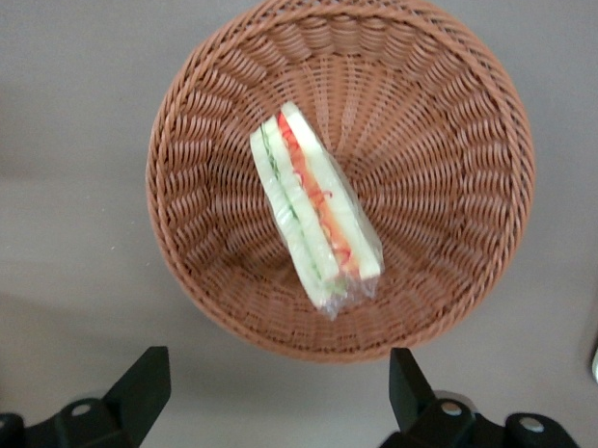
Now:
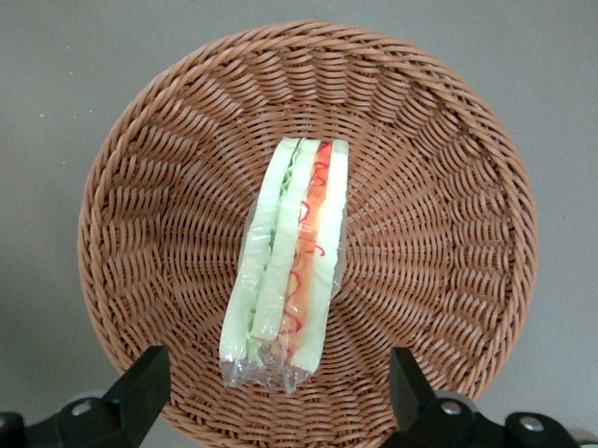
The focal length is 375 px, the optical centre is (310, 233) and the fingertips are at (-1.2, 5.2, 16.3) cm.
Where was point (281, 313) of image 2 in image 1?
[331, 254]
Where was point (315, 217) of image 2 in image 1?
[309, 174]
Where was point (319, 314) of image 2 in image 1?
[356, 236]
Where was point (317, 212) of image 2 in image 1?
[307, 170]
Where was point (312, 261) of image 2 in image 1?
[328, 205]
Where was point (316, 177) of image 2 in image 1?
[290, 145]
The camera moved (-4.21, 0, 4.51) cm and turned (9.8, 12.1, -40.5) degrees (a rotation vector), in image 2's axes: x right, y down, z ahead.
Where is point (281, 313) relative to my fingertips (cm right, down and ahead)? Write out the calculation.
Match in image 1: (331, 254)
Lens distortion: small
With the camera's turn undone = (331, 254) rotated by (-9.8, -12.1, 40.5) degrees = (215, 297)
Shift in x = 215 - 281 = -66 px
Pixels from centre = 215 - 310 = -95 px
Depth = (focal length · move right - pixels from centre · move ahead) / shift = (375 · (-4.21) - (-95) · 4.51) / (-66) = (-1578.75 - (-428.45)) / (-66) = -1150.3 / (-66) = 17.4 cm
Right of the camera = (x - centre x) · depth / focal length = (281 - 310) · 17.4 / 375 = -1.3 cm
Down from the camera = (y - centre y) · depth / focal length = (313 - 233) · 17.4 / 375 = 3.7 cm
Offset = (right, down, depth) - fingertips = (-1.3, 3.7, 17.4) - (-1.2, 5.2, 16.3) = (-0.1, -1.5, 1.1) cm
Between the fingers? maybe
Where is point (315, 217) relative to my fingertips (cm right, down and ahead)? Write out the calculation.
Match in image 1: (309, 174)
Lens distortion: small
With the camera's turn undone = (309, 174) rotated by (-9.8, -12.1, 40.5) degrees = (253, 220)
Shift in x = 253 - 315 = -62 px
Pixels from centre = 253 - 310 = -57 px
Depth = (focal length · move right - pixels from centre · move ahead) / shift = (375 · (-4.21) - (-57) · 4.51) / (-62) = (-1578.75 - (-257.07)) / (-62) = -1321.68 / (-62) = 21.3 cm
Right of the camera = (x - centre x) · depth / focal length = (315 - 310) · 21.3 / 375 = 0.3 cm
Down from the camera = (y - centre y) · depth / focal length = (217 - 233) · 21.3 / 375 = -0.9 cm
Offset = (right, down, depth) - fingertips = (0.3, -0.9, 21.3) - (-1.2, 5.2, 16.3) = (1.5, -6.1, 5.0) cm
Between the fingers? no
